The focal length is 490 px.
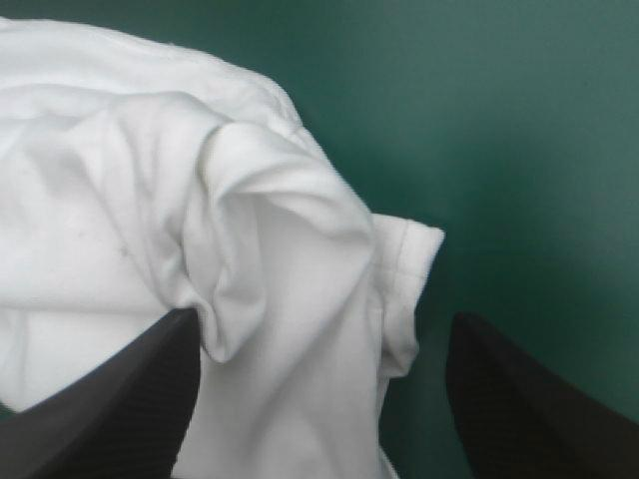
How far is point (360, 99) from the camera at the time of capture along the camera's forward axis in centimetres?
16.6

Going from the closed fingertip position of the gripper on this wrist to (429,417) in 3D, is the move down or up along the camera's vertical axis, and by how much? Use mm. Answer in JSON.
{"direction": "down", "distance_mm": 34}

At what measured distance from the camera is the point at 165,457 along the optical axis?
10.0 centimetres

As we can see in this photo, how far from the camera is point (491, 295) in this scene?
0.507ft

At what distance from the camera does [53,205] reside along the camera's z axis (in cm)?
14.1

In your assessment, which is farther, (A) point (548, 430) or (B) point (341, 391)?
(B) point (341, 391)

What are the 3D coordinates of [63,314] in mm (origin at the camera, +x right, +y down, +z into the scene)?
(-78, 30, 152)

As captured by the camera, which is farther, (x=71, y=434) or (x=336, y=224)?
(x=336, y=224)

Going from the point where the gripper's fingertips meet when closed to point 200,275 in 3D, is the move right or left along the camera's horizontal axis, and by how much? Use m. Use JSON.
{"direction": "left", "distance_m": 0.031}

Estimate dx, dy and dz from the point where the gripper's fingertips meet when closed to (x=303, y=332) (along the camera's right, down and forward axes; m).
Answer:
(-0.005, -0.002, 0.005)

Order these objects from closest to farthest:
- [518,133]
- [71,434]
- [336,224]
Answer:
[71,434]
[336,224]
[518,133]

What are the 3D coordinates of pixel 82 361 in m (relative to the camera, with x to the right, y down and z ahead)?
(-0.072, 0.045, 0.152)

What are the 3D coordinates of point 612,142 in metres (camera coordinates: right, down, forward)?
(0.083, -0.021, 0.141)

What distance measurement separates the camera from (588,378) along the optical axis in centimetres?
14.5

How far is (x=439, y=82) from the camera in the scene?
157 millimetres

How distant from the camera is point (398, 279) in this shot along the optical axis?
14.3cm

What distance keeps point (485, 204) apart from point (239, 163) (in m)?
0.081

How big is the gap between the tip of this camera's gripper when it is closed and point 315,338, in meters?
0.006

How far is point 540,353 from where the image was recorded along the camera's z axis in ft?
0.493

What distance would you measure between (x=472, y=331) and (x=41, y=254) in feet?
0.393

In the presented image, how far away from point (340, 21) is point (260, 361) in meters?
0.113

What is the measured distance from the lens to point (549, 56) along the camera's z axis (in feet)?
0.480

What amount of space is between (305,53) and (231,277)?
0.090 meters

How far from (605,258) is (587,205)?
16 mm

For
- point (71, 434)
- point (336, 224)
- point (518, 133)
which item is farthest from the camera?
point (518, 133)

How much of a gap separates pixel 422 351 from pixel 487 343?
0.213ft
